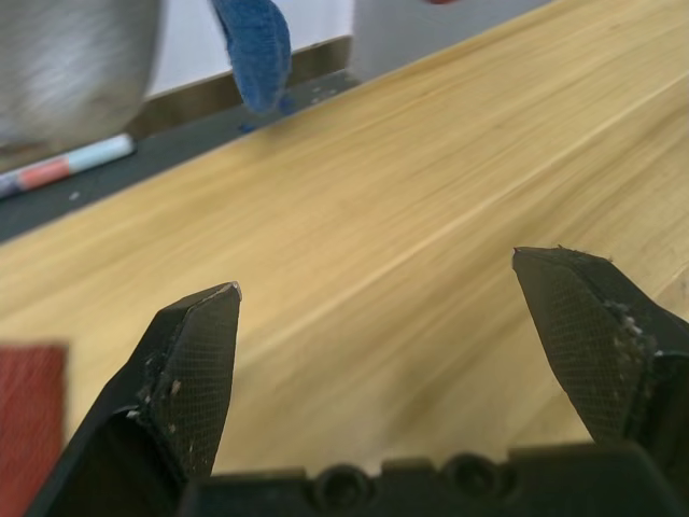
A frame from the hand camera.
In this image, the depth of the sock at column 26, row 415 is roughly 13.5cm.
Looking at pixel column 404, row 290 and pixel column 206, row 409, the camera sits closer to pixel column 206, row 409.
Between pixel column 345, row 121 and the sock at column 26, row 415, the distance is 19.8cm.
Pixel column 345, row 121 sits 24.4cm from the camera.
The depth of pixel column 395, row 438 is 15.8cm.
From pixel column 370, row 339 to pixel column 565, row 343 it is 10.1cm.
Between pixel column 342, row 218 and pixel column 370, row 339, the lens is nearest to pixel column 370, row 339.
